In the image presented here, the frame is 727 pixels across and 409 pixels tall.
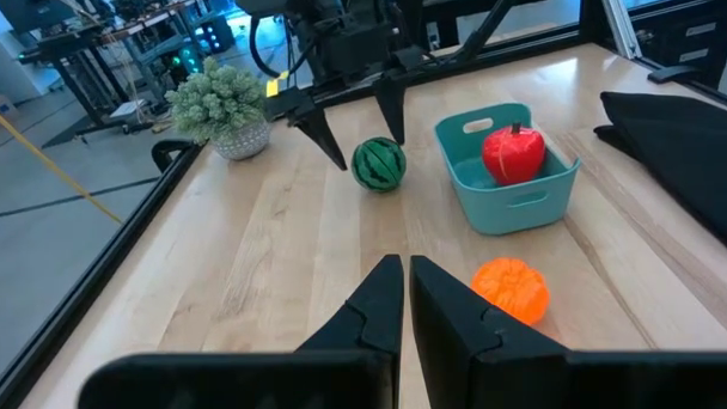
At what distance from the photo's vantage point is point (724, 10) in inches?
24.94

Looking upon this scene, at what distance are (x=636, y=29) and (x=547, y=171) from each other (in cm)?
49.8

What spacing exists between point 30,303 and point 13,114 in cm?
481.0

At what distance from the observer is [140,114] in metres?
4.103

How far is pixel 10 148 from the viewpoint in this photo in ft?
15.709

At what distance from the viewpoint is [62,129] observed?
14.618 ft

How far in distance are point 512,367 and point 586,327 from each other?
10.13 inches

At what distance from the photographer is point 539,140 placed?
1.194 ft

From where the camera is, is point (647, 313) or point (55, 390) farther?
point (55, 390)

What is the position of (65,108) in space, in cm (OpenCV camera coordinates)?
(-388.7, -125.4, 509.8)

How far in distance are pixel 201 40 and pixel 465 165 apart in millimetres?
5344

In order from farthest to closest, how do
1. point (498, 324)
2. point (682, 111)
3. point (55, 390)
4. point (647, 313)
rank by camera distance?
point (682, 111) > point (55, 390) > point (647, 313) > point (498, 324)

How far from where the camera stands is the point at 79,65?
12.739 feet

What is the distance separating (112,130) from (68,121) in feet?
3.003

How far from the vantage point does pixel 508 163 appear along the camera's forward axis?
0.364 metres

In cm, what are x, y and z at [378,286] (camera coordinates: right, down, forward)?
(0.3, 1.8, 8.3)

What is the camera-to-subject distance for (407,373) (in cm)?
26.5

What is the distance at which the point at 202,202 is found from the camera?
1.798 feet

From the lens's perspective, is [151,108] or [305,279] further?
[151,108]

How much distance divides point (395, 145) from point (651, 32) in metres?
0.568

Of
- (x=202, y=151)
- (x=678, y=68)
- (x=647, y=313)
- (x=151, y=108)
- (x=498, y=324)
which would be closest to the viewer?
(x=498, y=324)

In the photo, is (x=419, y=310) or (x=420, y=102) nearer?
(x=419, y=310)

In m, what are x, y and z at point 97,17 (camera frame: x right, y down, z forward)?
(-2.464, -1.733, 3.624)
